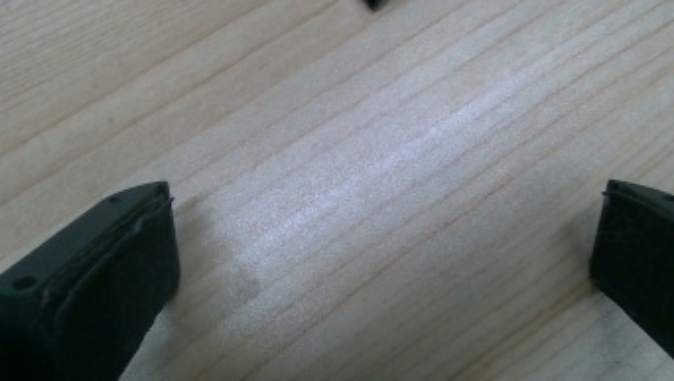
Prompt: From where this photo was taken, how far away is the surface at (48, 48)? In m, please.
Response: about 0.113m

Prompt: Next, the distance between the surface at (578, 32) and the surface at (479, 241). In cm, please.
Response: about 6.4cm

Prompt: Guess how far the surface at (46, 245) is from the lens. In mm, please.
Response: about 63mm

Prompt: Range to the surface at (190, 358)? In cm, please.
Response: about 9.7cm

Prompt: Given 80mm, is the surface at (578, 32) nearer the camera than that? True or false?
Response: false

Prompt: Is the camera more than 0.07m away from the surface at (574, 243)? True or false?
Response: true

